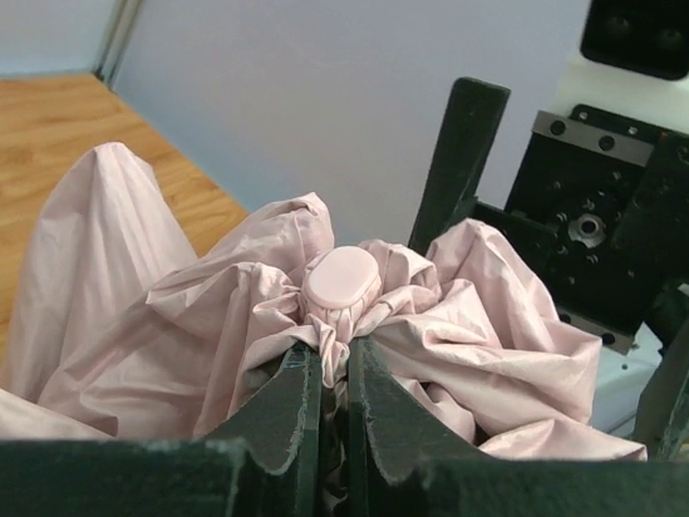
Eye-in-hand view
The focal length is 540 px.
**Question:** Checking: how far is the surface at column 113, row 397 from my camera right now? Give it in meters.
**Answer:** 0.156 meters

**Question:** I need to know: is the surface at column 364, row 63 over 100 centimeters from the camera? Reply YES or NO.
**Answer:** NO

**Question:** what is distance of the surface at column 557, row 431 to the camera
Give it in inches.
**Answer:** 5.4 inches

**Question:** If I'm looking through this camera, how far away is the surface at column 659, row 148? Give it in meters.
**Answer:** 0.204 meters

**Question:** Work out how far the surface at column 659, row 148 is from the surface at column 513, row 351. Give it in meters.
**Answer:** 0.116 meters

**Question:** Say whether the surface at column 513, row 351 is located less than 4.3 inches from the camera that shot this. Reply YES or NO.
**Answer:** NO

